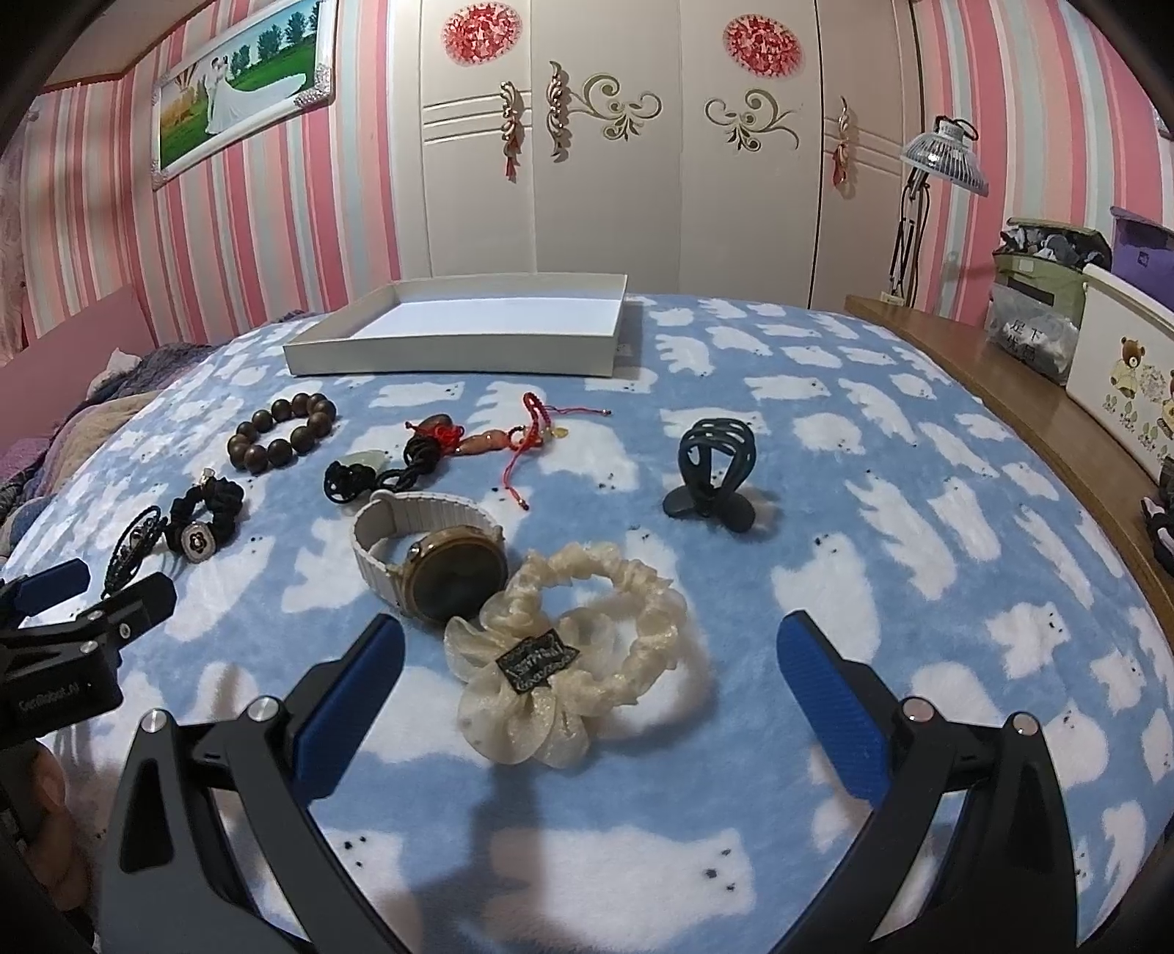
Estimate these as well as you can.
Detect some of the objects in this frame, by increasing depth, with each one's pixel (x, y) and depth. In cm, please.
- cream scrunchie: [544, 723]; 12.6 cm
- wristwatch: [460, 561]; 16.3 cm
- black hair tie: [698, 495]; 21.4 cm
- black hair tie: [422, 453]; 24.5 cm
- brown bead bracelet: [244, 452]; 25.5 cm
- red string bracelet: [523, 439]; 26.8 cm
- white shallow box: [566, 323]; 46.1 cm

